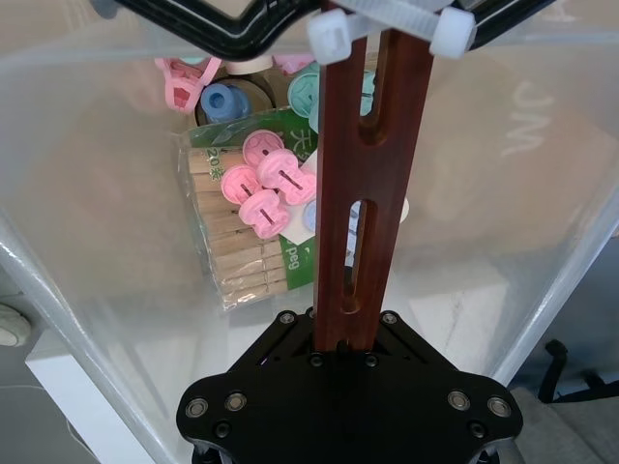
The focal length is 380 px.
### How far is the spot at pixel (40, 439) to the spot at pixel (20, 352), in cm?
38.5 centimetres

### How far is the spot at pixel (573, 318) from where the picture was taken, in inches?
49.2 inches

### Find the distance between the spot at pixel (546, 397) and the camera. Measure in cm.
137.7 centimetres

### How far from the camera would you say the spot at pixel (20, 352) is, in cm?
101.6 centimetres

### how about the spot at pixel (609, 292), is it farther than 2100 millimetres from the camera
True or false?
false

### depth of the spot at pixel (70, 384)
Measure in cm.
39.5 centimetres

